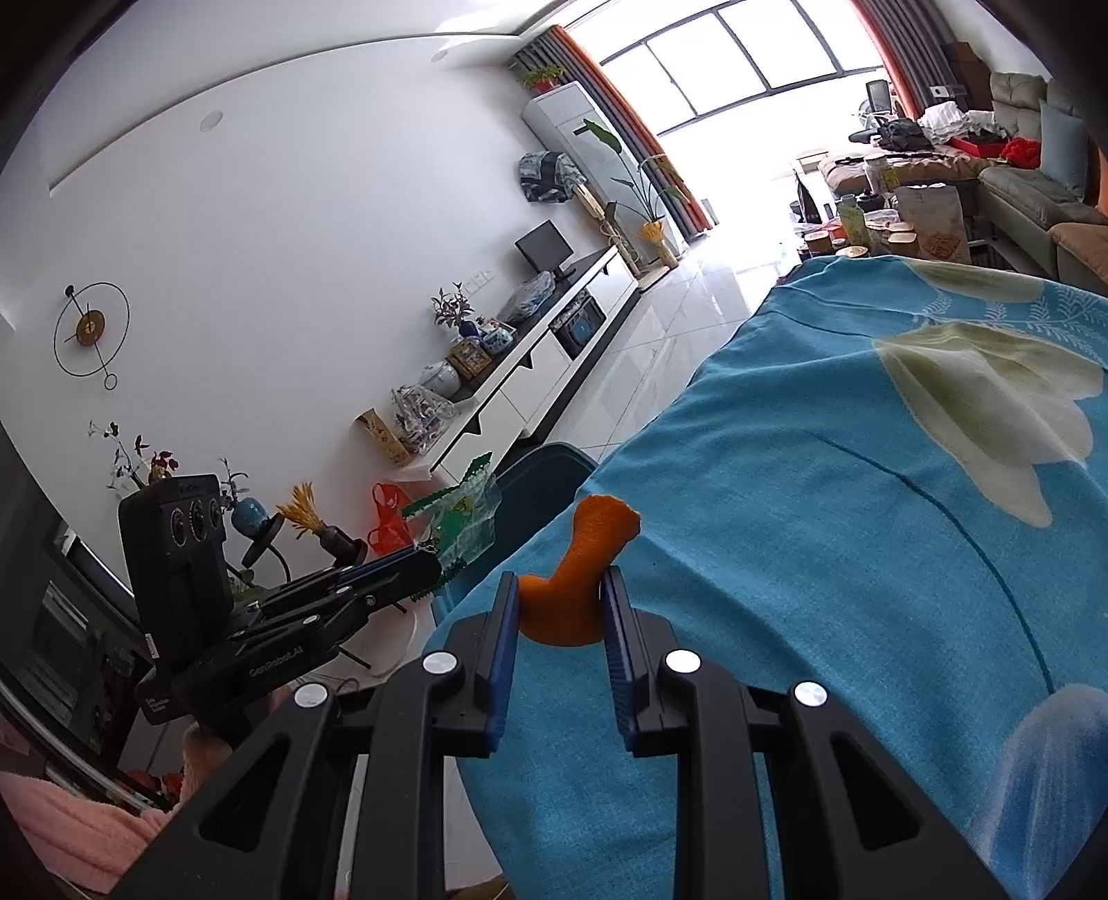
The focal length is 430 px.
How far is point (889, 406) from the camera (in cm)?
15.2
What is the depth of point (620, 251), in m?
2.593
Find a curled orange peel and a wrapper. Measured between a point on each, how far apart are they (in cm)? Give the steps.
Curled orange peel: at (579, 565), depth ~ 11.5 cm
Wrapper: at (465, 518), depth ~ 19.8 cm
Difference in the image plane ~ 5.0 cm
Depth difference = 19.8 - 11.5 = 8.3 cm
Straight-line distance = sqrt(difference in the image plane**2 + depth difference**2) = sqrt(5.0**2 + 8.3**2) = 9.7 cm
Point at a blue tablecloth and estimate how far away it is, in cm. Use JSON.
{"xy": [866, 518], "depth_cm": 13.3}
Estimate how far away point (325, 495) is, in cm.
151.6
